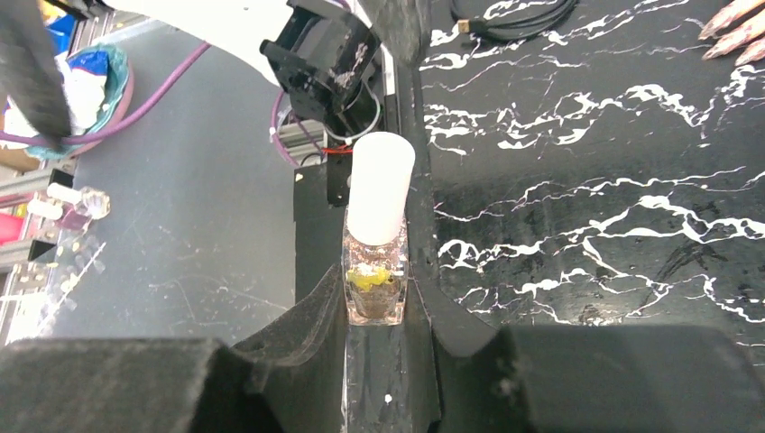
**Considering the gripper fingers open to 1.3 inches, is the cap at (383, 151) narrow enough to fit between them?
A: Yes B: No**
A

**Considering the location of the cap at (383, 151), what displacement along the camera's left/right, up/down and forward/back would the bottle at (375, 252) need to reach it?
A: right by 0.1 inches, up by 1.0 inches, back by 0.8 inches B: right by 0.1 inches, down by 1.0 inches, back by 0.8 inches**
A

